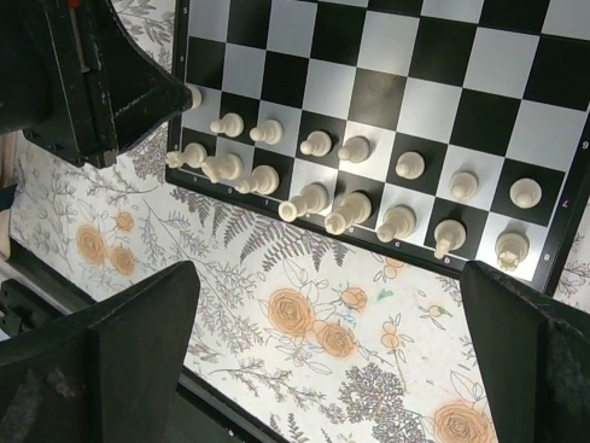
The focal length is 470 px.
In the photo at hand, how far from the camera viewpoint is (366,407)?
0.356 meters

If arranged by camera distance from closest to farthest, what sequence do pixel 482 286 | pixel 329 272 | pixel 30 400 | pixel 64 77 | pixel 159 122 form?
pixel 30 400
pixel 482 286
pixel 64 77
pixel 159 122
pixel 329 272

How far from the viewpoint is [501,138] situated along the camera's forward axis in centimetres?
24.7

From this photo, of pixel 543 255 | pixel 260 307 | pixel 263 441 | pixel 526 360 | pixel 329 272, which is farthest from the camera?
pixel 263 441

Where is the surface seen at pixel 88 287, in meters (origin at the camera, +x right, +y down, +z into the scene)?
(-0.202, 0.065, 0.480)

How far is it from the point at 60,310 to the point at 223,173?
0.974ft

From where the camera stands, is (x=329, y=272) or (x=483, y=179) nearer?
(x=483, y=179)

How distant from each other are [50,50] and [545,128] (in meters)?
0.239

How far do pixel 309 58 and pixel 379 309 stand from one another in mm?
174

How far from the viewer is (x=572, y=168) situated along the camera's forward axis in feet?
0.769

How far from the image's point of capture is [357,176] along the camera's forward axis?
11.56 inches

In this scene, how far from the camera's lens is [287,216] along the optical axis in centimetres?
28.3

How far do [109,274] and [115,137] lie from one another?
0.245 meters

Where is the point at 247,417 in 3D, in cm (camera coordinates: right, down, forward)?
(-4.1, 17.1, 41.9)

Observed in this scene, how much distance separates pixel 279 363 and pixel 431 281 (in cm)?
15.1

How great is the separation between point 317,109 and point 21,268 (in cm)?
40.4

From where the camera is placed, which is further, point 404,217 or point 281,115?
point 281,115

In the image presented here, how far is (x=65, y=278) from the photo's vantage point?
1.638 ft

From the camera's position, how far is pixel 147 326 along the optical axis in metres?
0.114

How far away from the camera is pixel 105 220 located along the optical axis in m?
0.443

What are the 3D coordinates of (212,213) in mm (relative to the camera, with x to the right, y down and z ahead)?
(-64, -7, 380)

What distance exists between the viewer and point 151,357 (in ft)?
0.381

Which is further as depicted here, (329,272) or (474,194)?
(329,272)
